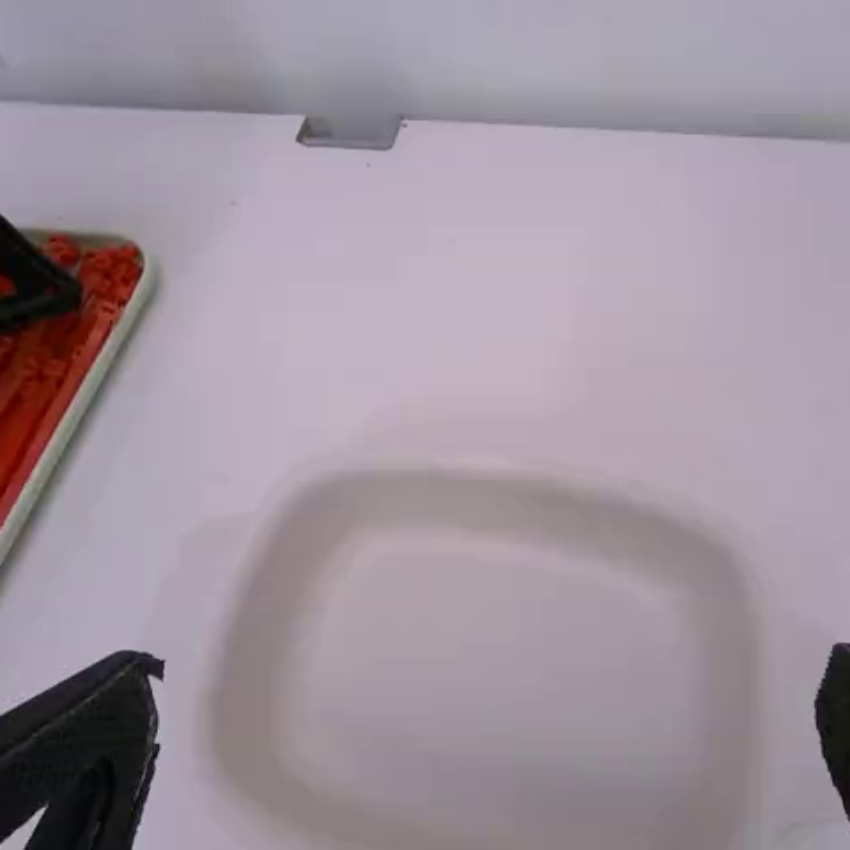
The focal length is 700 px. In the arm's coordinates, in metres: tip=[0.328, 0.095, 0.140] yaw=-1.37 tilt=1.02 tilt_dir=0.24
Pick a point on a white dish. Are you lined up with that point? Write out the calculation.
White dish: at (450, 487)
Spot straight below the gripper: (524, 797)
Error right in the image ≈ -0.025 m
Error up in the image ≈ 0.109 m
Image right, in the arm's axes = (cos(yaw), sin(yaw)) = (cos(-1.37), sin(-1.37)) = (0.199, -0.980)
Image up, in the arm's axes = (-sin(yaw), cos(yaw)) = (0.980, 0.199)
Move = error right × image right + error up × image up = -0.025 × (0.199, -0.980) + 0.109 × (0.980, 0.199) = (0.102, 0.046) m
Target = tip + move = (0.328, 0.095) + (0.102, 0.046) = (0.430, 0.141) m
Length of the move = √(0.102² + 0.046²) = 0.112 m
Lined up (within 0.02 m)? 0.112 ≥ 0.02, so no
